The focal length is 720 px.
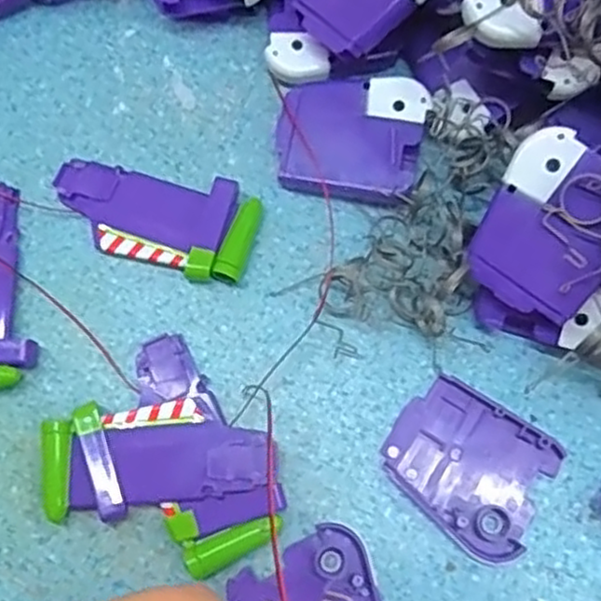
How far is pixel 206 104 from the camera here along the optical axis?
1.066ft

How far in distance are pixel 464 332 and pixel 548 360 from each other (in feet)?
0.11

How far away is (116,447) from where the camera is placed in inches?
10.82

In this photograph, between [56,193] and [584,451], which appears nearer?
[584,451]

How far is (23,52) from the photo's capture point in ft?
1.10

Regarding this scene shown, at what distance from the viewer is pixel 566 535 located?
0.27 m

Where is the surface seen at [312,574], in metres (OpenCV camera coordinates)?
(0.005, 0.102, 0.266)

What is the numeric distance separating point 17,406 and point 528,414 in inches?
8.10

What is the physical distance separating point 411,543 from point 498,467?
0.04 metres

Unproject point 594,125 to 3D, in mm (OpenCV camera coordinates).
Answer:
(119, -71, 292)

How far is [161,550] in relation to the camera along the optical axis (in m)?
0.27

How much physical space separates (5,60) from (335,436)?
23.0cm

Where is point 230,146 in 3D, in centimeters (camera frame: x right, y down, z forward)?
(-3.1, -6.8, 32.0)

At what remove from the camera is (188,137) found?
321 millimetres

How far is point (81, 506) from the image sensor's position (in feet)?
0.90

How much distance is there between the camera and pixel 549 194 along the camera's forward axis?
10.40 inches

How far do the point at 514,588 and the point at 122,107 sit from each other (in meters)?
0.26

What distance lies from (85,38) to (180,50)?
46 millimetres

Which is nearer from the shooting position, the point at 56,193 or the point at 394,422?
the point at 394,422

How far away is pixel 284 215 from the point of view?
310mm

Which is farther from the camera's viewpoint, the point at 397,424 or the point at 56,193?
the point at 56,193
